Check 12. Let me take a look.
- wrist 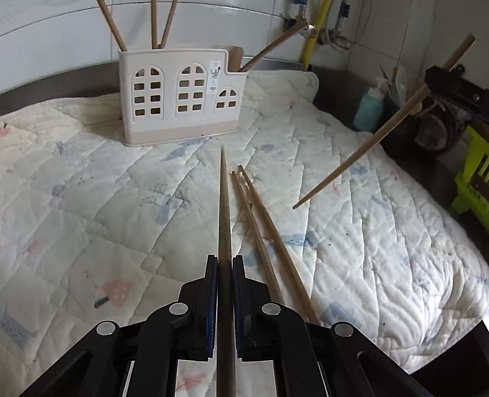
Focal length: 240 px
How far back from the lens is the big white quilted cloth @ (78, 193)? 22.7 cm from the camera.
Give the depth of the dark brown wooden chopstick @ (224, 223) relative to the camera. Depth: 15.3 cm.
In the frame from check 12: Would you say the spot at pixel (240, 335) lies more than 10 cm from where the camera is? No
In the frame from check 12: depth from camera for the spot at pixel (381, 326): It's about 17.2 cm away.
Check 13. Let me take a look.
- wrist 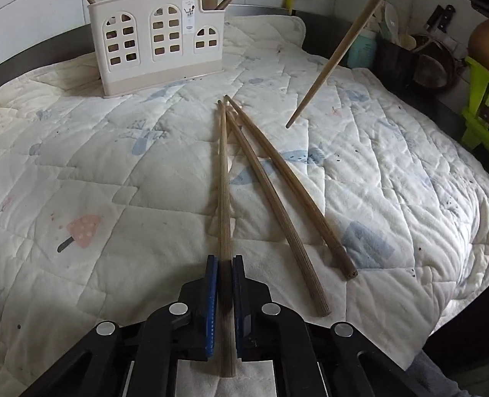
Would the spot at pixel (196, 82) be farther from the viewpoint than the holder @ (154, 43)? Yes
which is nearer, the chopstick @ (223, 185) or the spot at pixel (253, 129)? The closer one is the chopstick @ (223, 185).
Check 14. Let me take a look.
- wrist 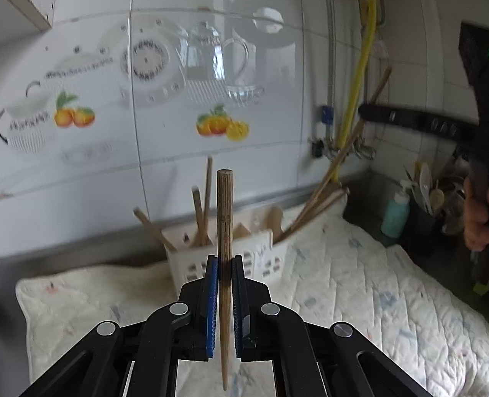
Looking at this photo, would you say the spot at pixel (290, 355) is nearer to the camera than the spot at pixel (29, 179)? Yes
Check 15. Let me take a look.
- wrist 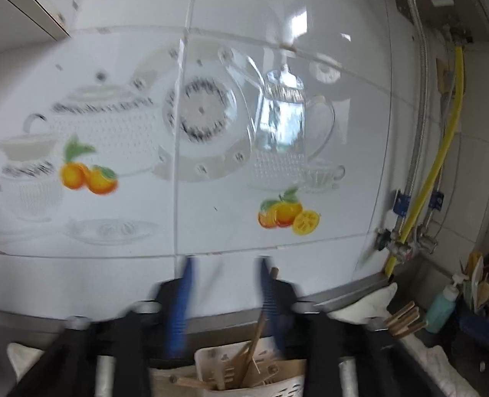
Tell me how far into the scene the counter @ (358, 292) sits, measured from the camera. Looks like 40.4 cm.
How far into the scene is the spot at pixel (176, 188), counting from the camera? It's roughly 23.8 cm from the lens.
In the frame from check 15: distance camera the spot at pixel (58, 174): 18.4 cm.
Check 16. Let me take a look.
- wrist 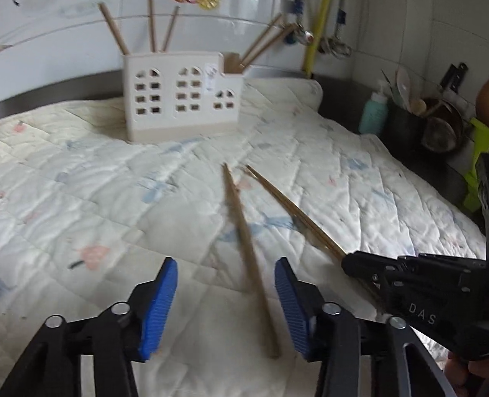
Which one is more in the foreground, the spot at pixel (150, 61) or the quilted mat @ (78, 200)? Closer: the quilted mat @ (78, 200)
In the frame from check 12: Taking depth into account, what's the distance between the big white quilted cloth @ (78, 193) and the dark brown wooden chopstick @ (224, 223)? My estimate is 19.6 cm.
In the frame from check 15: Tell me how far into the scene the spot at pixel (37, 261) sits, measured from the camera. I'd say 19.5 cm.
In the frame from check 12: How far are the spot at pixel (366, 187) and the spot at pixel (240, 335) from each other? Roughly 33.4 cm in a straight line.
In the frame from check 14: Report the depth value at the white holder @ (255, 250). Approximately 33.4 cm.
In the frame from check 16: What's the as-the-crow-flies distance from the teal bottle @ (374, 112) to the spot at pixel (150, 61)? Around 52.0 cm.
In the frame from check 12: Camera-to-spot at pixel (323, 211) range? 27.7 cm.
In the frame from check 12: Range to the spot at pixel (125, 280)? The camera is 17.0 cm from the spot at pixel (125, 280).
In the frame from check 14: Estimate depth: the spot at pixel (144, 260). It's roughly 38.4 cm from the lens.
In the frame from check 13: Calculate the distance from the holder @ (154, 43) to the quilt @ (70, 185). About 21.7 cm.
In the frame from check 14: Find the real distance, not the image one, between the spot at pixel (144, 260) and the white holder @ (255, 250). Best guess: 20.1 cm.
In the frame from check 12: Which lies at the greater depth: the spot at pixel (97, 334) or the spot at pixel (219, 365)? The spot at pixel (219, 365) is further.
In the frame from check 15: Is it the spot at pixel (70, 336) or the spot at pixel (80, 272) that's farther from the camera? Farther: the spot at pixel (80, 272)
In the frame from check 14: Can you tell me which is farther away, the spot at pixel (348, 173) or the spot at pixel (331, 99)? My answer is the spot at pixel (348, 173).
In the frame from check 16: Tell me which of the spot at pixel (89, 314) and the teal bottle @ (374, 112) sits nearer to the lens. The spot at pixel (89, 314) is nearer.
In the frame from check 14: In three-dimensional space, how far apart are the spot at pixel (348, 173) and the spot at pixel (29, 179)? That's roughly 72.3 cm.
